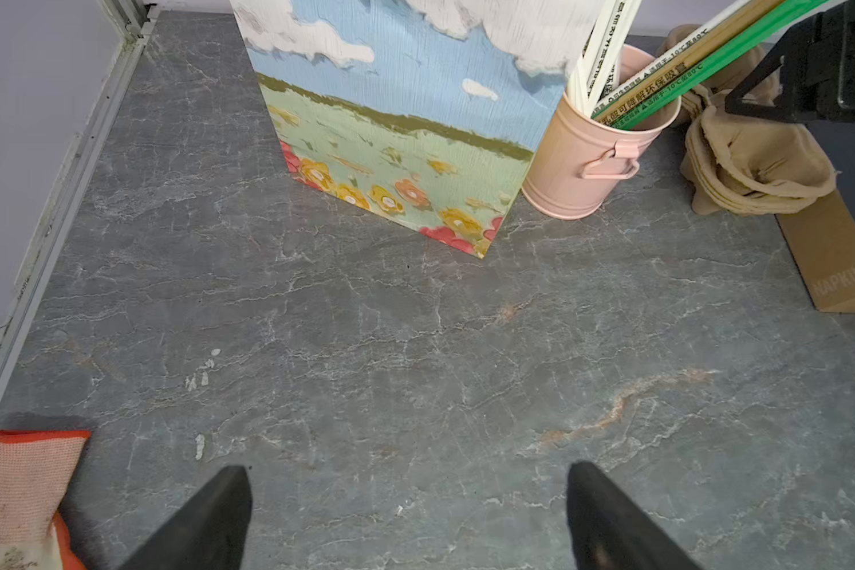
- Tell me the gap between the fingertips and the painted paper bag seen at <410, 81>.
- about 0.206 meters
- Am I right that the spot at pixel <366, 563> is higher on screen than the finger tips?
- no
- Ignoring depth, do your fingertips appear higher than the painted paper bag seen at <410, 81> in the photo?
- no
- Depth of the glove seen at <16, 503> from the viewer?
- about 0.271 meters
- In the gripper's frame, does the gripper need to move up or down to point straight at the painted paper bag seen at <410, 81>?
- up
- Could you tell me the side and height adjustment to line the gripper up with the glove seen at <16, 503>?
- 0.267 meters to the left / 0.170 meters down
